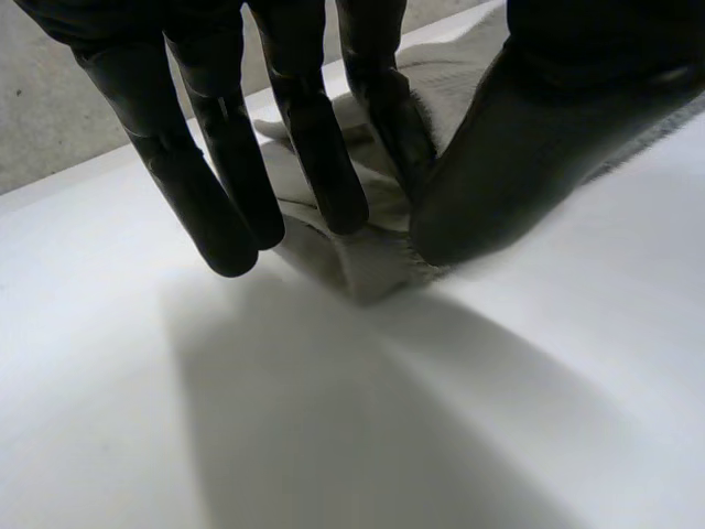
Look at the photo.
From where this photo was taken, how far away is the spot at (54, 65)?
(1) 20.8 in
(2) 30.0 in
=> 1
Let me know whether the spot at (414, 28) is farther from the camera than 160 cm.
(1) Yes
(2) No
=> 2
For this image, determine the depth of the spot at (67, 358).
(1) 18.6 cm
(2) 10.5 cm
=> 1
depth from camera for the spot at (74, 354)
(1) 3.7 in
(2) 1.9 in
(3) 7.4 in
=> 3
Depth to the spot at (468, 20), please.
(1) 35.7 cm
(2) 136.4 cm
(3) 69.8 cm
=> 3
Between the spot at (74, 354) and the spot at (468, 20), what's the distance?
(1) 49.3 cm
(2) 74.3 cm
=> 2
